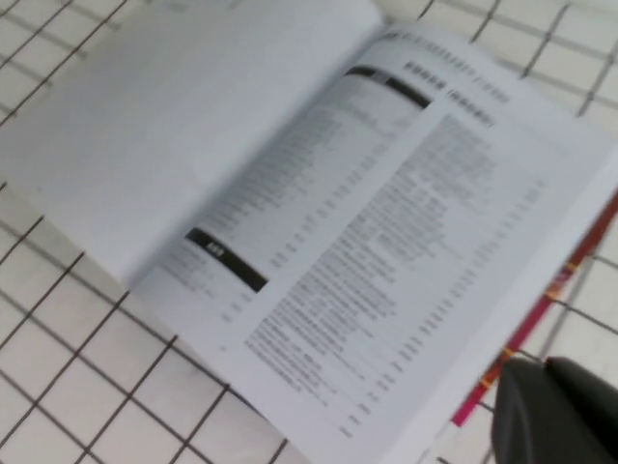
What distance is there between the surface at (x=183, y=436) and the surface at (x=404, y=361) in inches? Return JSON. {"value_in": 5.8}
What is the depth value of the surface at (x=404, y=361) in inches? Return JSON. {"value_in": 14.3}
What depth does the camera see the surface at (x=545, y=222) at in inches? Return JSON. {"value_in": 15.7}
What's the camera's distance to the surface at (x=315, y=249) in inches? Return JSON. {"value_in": 16.0}
